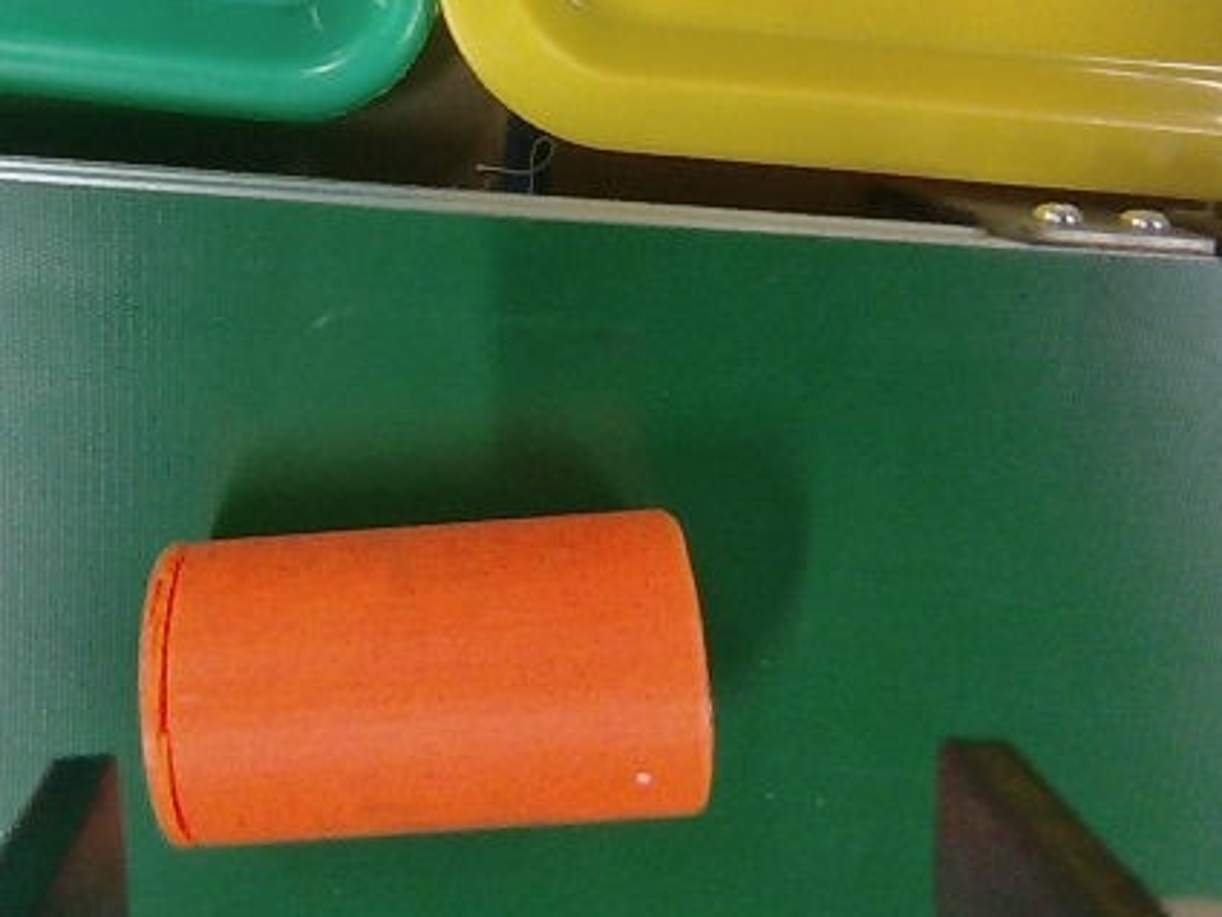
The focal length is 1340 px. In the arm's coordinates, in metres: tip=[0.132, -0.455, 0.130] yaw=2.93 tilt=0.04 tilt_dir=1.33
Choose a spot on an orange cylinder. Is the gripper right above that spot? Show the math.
Orange cylinder: pixel (425, 673)
Spot straight below the gripper: (505, 676)
Gap right in the picture ≈ -0.011 m
Gap up in the picture ≈ 0.001 m
Picture right, in the arm's axes = (cos(yaw), sin(yaw)) = (cos(2.93), sin(2.93)) = (-0.978, 0.210)
Picture up, in the arm's axes = (-sin(yaw), cos(yaw)) = (-0.210, -0.978)
Move = gap right * picture right + gap up * picture up = -0.011 * (-0.978, 0.210) + 0.001 * (-0.210, -0.978) = (0.011, -0.003) m
Target = tip + move = (0.132, -0.455) + (0.011, -0.003) = (0.143, -0.458) m
Length of the move = sqrt(0.011^2 + (-0.003)^2) = 0.011 m
Lined up (within 0.02 m)? 0.011 < 0.02, so yes
